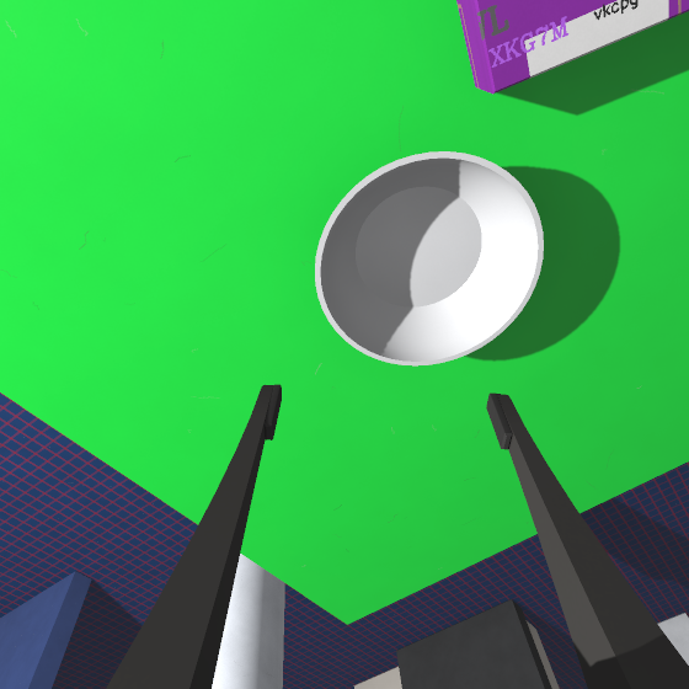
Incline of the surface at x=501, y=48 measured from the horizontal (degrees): 0 degrees
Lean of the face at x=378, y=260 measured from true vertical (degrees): 90 degrees
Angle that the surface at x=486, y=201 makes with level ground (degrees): 46 degrees
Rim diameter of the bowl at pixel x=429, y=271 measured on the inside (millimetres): 93 mm
